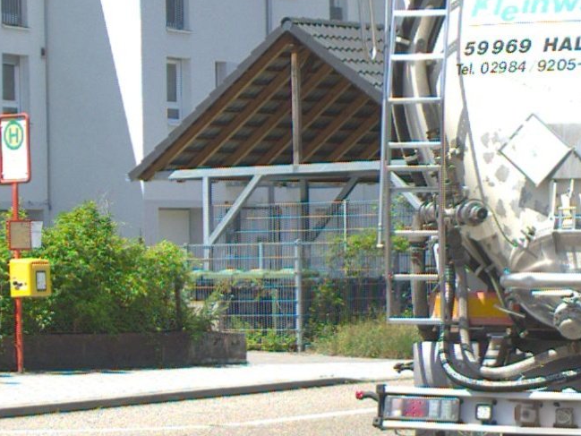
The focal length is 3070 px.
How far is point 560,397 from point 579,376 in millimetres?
245

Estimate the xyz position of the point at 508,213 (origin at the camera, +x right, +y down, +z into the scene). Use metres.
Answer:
(1.27, -0.03, 17.93)

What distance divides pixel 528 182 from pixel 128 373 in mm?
17245

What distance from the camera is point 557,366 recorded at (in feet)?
58.8

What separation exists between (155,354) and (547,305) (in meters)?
18.9

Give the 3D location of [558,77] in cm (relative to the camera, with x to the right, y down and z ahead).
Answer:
(153, -80, 1771)

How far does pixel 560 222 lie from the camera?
695 inches

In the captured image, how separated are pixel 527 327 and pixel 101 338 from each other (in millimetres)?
18258

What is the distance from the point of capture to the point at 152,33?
5769 cm

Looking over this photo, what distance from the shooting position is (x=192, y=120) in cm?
5849

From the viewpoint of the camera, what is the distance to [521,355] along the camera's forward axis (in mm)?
18389

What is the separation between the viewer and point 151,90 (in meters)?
57.7

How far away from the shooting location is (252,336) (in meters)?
38.4

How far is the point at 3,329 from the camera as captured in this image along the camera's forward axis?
35.0 meters

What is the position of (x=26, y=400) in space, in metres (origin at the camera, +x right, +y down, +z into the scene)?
(-2.56, 1.76, 29.59)

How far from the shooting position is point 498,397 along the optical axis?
696 inches
